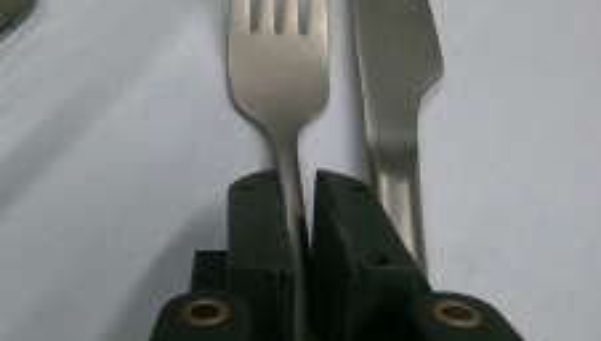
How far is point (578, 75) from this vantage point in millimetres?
150

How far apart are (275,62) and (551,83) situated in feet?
0.224

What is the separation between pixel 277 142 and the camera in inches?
4.74

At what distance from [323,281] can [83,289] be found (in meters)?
0.047

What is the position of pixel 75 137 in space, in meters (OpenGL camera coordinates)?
(-0.048, 0.007, -0.120)

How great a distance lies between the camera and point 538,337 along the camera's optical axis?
0.114 m

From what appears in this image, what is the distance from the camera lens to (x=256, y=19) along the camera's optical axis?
142 millimetres

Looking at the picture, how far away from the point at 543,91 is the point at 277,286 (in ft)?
0.331

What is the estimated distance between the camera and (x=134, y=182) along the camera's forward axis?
0.381 feet

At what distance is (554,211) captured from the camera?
0.129 metres

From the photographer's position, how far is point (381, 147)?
12.6 cm

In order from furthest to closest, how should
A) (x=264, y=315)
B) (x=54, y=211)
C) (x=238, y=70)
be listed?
(x=238, y=70) → (x=54, y=211) → (x=264, y=315)

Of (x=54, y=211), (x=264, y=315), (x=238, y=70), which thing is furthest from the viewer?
(x=238, y=70)

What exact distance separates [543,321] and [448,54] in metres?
0.067

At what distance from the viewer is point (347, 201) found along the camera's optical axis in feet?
0.296

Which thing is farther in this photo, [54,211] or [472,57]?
[472,57]

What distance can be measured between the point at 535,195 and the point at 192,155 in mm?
75

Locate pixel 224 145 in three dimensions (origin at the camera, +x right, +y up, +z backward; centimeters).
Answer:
(-1.7, 0.5, -12.4)

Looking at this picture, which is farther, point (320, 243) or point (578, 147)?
point (578, 147)

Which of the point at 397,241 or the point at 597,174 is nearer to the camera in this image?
the point at 397,241

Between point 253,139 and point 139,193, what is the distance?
2.7 cm

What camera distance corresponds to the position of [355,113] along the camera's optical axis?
134 millimetres

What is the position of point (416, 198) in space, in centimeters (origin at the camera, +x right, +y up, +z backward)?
(2.4, -0.6, -12.3)
